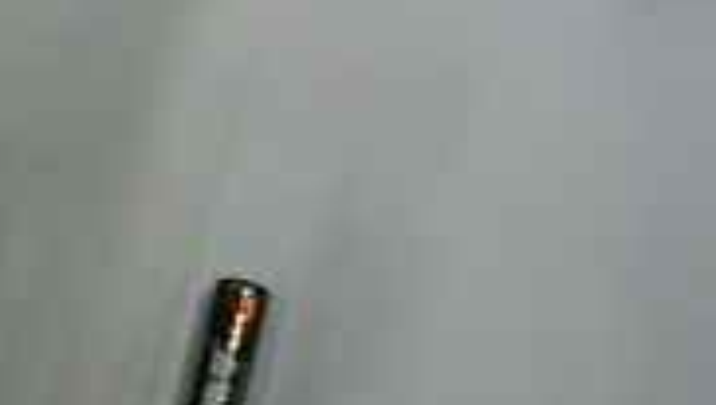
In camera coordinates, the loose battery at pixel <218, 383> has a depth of 19 cm.
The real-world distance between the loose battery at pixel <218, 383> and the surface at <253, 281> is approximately 3 cm.
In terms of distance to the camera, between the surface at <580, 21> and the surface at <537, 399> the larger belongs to the surface at <580, 21>.
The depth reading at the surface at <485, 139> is 24 cm.
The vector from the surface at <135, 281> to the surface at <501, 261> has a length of 9 cm.
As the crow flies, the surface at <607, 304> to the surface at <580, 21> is 8 cm.
